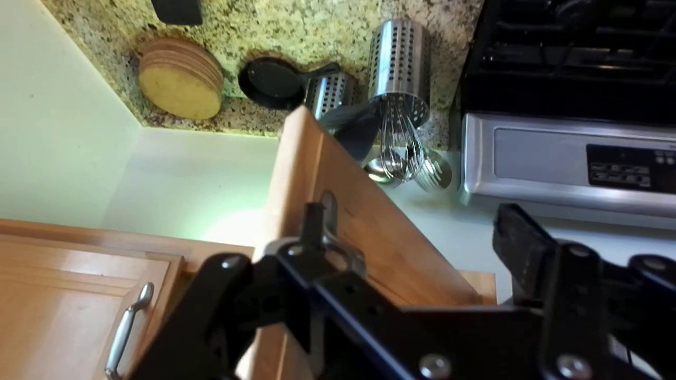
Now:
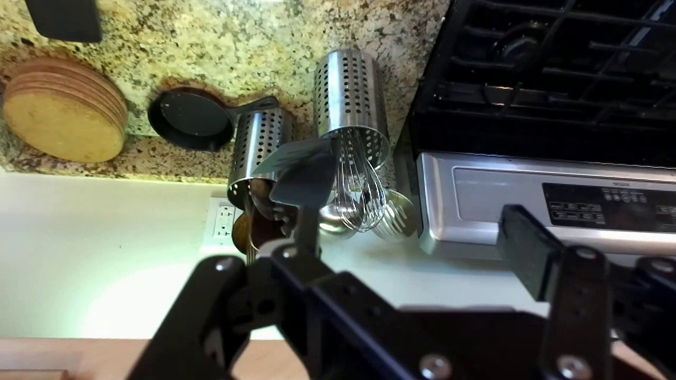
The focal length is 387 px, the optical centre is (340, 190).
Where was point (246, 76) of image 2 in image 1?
[314, 45]
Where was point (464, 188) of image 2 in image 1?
[503, 148]
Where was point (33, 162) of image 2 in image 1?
[159, 119]
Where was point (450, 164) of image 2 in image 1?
[492, 124]
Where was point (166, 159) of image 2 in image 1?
[253, 116]
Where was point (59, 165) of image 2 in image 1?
[177, 121]
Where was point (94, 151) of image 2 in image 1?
[200, 110]
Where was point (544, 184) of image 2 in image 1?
[588, 146]
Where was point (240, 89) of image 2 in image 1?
[309, 57]
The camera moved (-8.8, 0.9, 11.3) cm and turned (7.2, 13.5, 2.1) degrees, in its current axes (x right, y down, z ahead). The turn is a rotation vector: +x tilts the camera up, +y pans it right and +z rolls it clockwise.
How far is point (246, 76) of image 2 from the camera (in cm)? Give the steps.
Match in image 1: (314, 45)
Lens distortion: small
Corrected for the turn = (314, 45) rotated by (-7.2, -13.5, -2.1) degrees = (217, 96)
Shift in x = 217 - 246 = -29 px
Pixels from centre = 217 - 340 = -123 px
Depth = (focal length × move right - pixels from centre × move ahead) / shift = (387 × (-8.8) - (-123) × 11.3) / (-29) = (-3405.6 - (-1389.9)) / (-29) = -2015.7 / (-29) = 69.5 cm
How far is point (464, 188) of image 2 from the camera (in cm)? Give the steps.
Match in image 1: (503, 148)
Lens distortion: small
Corrected for the turn = (503, 148) rotated by (-7.2, -13.5, -2.1) degrees = (402, 194)
Shift in x = 402 - 464 = -62 px
Pixels from centre = 402 - 340 = 62 px
Depth = (focal length × move right - pixels from centre × move ahead) / shift = (387 × (-8.8) - 62 × 11.3) / (-62) = (-3405.6 - 700.6) / (-62) = -4106.2 / (-62) = 66.2 cm
